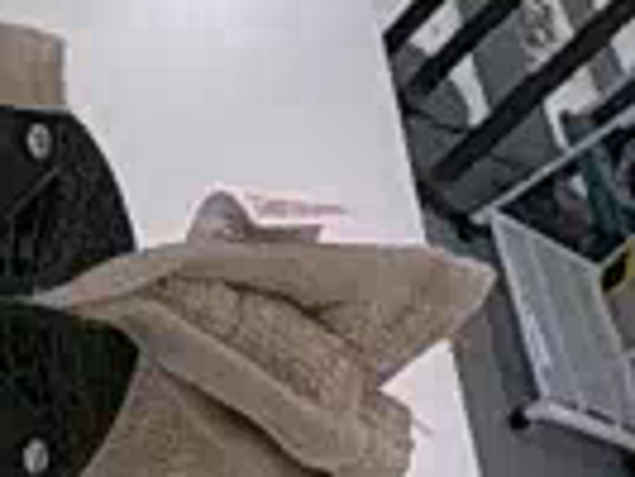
### how far the spot at pixel (432, 178) from the spot at pixel (484, 236)
Use feet.
0.6

### What is the true 3D distance from the spot at pixel (498, 231) to the spot at pixel (623, 264) in feet?
1.3

### Camera distance of the spot at pixel (498, 231) in feet?
7.5

### Does the gap between the lens and the spot at pixel (618, 317) exceed 6 ft? (Y/N)
Y

### What distance separates the spot at pixel (623, 264) from the camera in feet?
8.2

### What's the camera depth reading for the spot at pixel (484, 236) in feet?
7.7

### Please report the distance between the lens and the spot at pixel (603, 298). Use feet.
8.1

